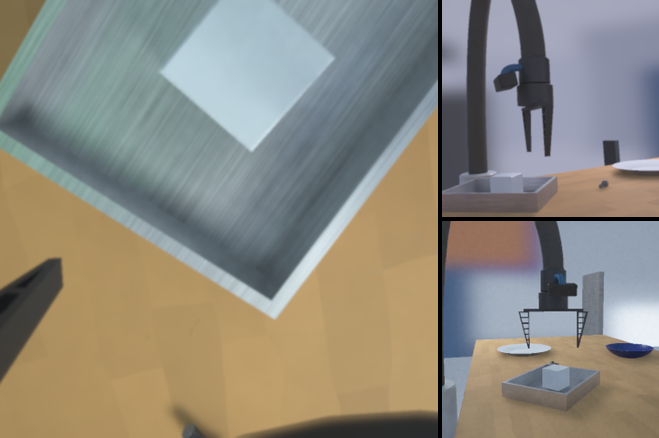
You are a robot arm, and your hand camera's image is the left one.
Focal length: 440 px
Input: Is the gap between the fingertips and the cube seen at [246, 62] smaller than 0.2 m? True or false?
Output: true
